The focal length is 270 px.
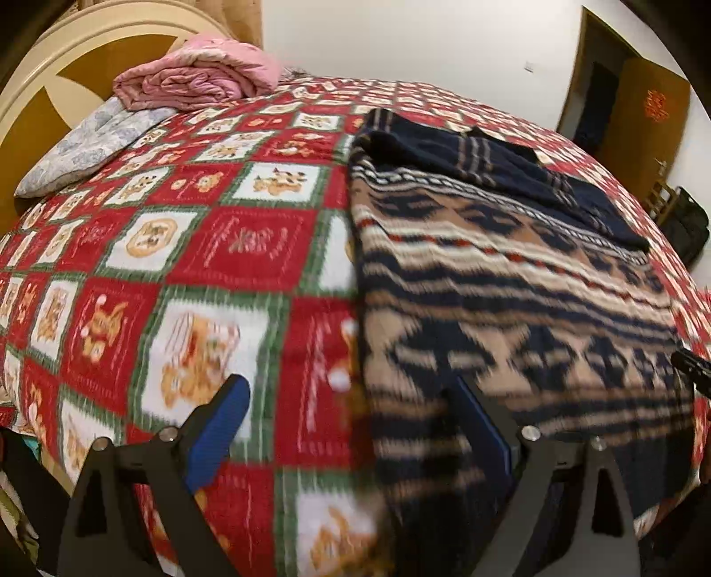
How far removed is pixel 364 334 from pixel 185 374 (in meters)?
0.099

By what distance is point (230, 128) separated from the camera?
38.0 centimetres

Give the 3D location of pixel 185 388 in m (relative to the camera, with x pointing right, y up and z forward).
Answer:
(-0.087, -0.046, 0.122)

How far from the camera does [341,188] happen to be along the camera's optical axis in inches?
9.15

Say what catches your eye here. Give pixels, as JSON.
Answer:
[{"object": "grey pillow", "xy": [84, 150]}, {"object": "pink quilt", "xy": [200, 76]}, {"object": "headboard", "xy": [62, 88]}]

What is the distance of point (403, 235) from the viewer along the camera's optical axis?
6.96 inches

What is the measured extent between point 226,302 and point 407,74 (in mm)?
2161

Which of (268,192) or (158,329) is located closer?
(158,329)

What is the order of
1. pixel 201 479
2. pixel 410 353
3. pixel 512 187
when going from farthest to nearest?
pixel 512 187 > pixel 410 353 > pixel 201 479

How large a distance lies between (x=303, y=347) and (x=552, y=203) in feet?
1.154

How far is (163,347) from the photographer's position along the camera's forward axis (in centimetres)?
13.2

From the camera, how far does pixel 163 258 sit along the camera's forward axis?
0.167 meters

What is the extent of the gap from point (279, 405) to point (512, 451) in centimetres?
10.2

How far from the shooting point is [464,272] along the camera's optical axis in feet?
0.515

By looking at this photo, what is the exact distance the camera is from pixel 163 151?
31.4 cm

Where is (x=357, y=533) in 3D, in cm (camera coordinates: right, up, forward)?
(0.5, -10.7, 9.2)

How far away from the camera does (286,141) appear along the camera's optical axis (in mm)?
308

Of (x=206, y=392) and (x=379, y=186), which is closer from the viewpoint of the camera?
(x=206, y=392)
